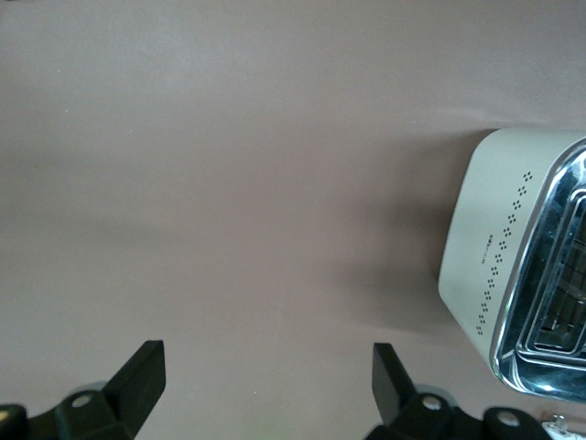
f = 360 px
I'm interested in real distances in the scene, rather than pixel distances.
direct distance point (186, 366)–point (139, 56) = 45 cm
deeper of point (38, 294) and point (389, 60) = Point (38, 294)
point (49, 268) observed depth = 53 cm
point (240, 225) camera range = 49 cm
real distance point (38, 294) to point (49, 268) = 5 cm
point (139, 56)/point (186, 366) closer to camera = Point (139, 56)
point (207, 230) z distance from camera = 50 cm
